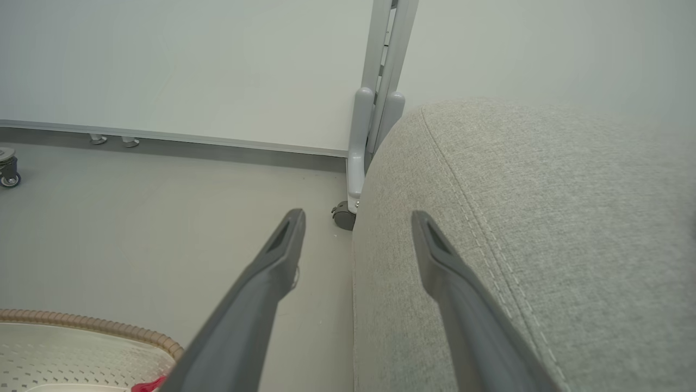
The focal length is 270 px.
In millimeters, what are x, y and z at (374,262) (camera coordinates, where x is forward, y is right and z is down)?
(232, 25, 58)

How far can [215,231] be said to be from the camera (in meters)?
0.524

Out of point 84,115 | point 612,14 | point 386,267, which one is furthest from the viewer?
point 84,115

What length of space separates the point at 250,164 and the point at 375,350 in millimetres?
601

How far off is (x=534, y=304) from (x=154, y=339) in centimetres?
30.1

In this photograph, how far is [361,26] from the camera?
1.618 ft

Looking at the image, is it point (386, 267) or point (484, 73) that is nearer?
point (386, 267)

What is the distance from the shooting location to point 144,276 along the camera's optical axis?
1.440 feet

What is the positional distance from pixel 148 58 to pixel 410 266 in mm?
642

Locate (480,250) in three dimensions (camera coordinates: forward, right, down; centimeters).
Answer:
(14.2, 7.2, 2.9)

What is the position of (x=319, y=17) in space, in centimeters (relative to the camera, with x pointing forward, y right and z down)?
(48.2, -4.8, -32.8)

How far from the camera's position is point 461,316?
0.068m

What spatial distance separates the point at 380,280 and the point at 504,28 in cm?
54.9

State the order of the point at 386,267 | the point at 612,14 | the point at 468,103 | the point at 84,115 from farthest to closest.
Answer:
the point at 84,115
the point at 612,14
the point at 468,103
the point at 386,267

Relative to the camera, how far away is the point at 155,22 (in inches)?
18.80

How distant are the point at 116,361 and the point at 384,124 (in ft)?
1.899

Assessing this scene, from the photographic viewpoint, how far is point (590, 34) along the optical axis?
1.622 ft

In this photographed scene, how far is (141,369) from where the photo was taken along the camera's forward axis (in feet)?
0.909

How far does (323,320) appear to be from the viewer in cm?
41.9

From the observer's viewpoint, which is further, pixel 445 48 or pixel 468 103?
pixel 445 48

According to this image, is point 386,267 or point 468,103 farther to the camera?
point 468,103

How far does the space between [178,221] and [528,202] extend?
0.585 meters

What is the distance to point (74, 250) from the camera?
455 mm
